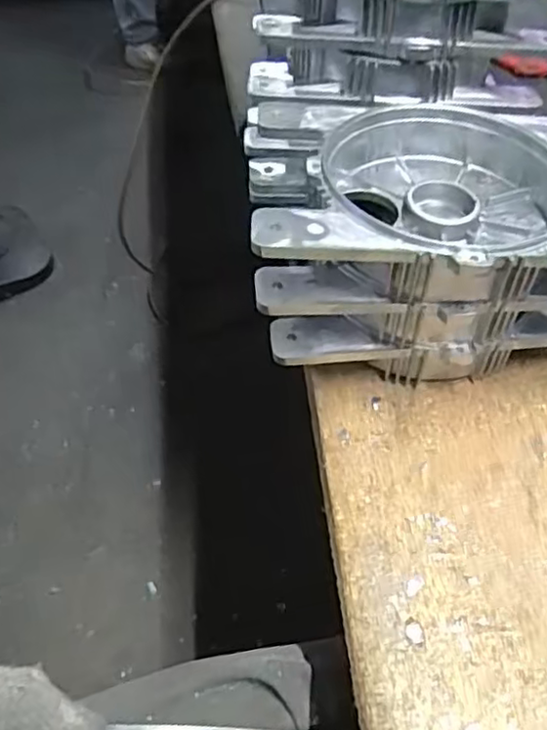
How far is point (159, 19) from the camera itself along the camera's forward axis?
262.0 cm

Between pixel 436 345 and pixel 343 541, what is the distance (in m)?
0.161

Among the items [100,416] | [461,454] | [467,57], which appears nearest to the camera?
[461,454]

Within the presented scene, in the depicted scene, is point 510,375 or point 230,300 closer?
point 510,375

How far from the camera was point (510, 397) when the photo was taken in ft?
1.644

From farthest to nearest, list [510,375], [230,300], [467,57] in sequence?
[230,300], [467,57], [510,375]

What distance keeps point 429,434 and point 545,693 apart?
19.3cm

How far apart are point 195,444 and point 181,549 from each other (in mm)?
256

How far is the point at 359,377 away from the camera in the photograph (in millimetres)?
520

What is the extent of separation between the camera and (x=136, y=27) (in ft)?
8.606

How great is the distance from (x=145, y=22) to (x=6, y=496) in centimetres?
200.0

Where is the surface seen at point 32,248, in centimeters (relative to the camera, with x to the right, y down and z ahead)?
(-59.6, -28.4, 173.5)

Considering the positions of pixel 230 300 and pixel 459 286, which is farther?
pixel 230 300

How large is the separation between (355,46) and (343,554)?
0.434 metres

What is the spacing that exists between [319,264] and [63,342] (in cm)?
126.3

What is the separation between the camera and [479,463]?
0.458 meters

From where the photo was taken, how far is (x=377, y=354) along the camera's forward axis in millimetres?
477

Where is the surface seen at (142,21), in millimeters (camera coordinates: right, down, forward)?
(-475, -1268, 2597)

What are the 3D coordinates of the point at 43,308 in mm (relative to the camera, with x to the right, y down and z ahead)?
(-569, -134, 1720)

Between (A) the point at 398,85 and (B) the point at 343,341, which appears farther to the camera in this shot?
(A) the point at 398,85

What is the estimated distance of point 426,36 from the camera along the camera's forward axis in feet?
1.907

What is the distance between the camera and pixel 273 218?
0.425 metres

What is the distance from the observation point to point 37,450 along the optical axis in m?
1.417
